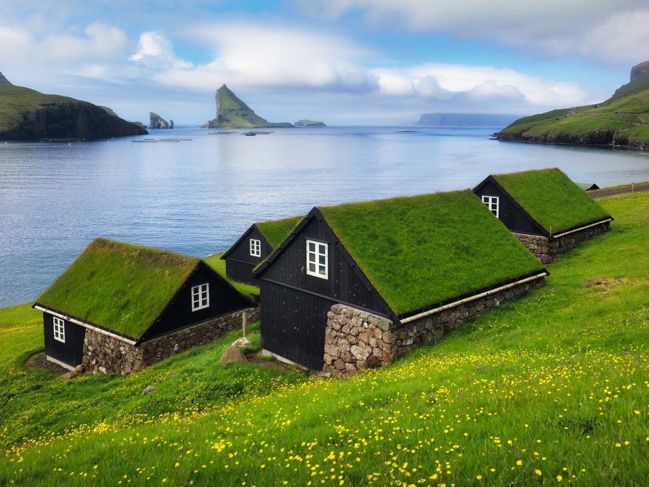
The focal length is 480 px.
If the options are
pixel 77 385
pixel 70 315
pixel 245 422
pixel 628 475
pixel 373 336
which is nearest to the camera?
pixel 628 475

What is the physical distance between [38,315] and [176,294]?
2759cm

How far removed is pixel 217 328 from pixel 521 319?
18827 mm

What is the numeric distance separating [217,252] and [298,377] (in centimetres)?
5032

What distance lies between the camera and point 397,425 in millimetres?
10650

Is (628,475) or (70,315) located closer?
(628,475)

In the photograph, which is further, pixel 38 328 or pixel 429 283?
pixel 38 328

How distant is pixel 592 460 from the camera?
7493 millimetres

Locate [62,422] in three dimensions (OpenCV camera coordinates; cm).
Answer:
(-1084, 741, 1938)

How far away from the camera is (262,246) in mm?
43702

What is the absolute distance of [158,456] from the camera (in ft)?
35.5

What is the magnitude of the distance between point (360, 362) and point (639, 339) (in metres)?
10.6

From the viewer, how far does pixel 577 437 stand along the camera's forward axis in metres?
8.45

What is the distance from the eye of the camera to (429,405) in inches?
471

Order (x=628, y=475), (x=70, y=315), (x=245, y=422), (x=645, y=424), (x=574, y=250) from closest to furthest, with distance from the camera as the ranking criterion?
(x=628, y=475), (x=645, y=424), (x=245, y=422), (x=70, y=315), (x=574, y=250)

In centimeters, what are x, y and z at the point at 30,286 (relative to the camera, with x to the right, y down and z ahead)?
(-3739, 545, 5948)

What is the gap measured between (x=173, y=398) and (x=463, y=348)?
12291 millimetres

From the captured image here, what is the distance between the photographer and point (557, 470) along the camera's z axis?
750 centimetres

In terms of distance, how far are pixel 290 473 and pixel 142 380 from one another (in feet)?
58.3

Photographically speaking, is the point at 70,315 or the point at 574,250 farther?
the point at 574,250

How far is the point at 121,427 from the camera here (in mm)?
16402

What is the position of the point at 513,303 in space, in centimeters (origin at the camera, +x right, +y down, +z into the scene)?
(1021, 323, 2600)

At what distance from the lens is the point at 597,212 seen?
139 feet
